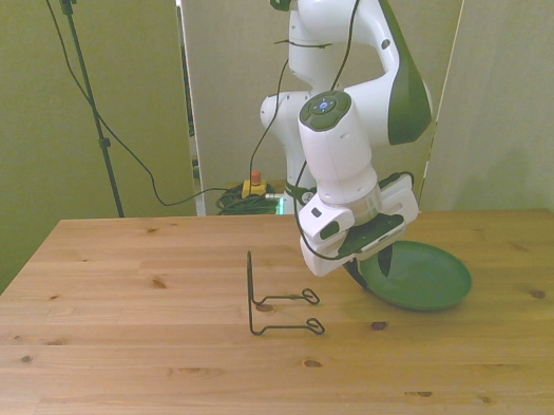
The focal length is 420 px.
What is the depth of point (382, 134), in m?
0.581
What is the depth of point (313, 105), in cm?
53.6
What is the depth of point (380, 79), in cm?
58.1
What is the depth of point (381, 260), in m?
0.723
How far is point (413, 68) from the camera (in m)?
0.567
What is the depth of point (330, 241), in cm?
61.5
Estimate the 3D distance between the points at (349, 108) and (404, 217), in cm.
22.9
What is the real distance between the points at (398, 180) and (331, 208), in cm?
12.5
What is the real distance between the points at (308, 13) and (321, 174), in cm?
30.5
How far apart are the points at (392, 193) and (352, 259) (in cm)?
12.1
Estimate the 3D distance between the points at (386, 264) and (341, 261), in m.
0.107
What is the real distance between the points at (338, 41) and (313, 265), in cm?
38.2
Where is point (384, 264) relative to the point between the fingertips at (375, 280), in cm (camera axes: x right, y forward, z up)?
0.9, -2.2, 2.9
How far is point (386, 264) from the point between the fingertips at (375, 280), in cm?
4.2
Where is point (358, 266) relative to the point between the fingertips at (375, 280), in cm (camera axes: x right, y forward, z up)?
-4.4, -5.1, 2.7
